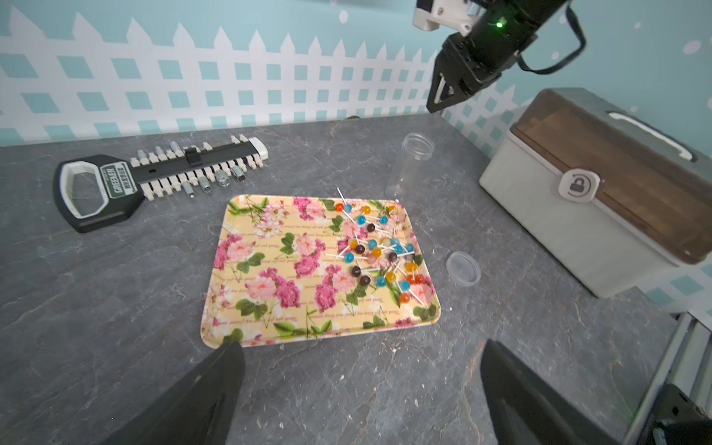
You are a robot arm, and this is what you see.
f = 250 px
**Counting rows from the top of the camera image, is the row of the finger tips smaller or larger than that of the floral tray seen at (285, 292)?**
Larger

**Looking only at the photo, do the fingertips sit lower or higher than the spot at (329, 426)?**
Higher

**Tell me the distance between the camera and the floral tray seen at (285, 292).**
12.6 in

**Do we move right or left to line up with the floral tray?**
Left

